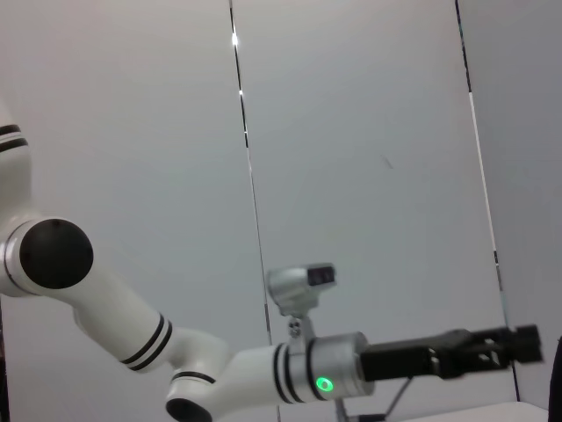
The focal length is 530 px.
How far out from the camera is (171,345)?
51.6 cm

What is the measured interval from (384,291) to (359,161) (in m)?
0.222

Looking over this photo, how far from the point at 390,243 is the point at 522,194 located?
0.217m

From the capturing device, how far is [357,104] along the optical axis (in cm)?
91.5

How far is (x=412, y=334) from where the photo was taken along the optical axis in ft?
2.897

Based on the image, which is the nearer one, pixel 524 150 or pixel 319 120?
pixel 524 150

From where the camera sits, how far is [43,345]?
0.799 metres

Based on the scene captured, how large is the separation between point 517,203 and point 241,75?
1.613ft

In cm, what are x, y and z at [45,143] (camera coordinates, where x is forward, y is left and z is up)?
(83.1, 37.4, 10.6)

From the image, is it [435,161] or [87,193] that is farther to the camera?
[435,161]

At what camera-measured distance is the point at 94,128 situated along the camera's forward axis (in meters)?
0.845

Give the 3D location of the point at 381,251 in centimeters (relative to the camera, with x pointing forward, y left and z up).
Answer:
(89.1, -15.9, -6.5)

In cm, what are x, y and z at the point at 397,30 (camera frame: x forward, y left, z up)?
(93.9, -19.4, 31.9)

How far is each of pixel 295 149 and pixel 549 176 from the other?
0.385 meters

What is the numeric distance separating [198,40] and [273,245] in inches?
14.29

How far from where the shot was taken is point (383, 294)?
34.77 inches

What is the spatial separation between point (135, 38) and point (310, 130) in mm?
321

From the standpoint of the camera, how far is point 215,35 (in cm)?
89.2

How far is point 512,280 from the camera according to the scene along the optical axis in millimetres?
876

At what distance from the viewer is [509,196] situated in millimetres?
859
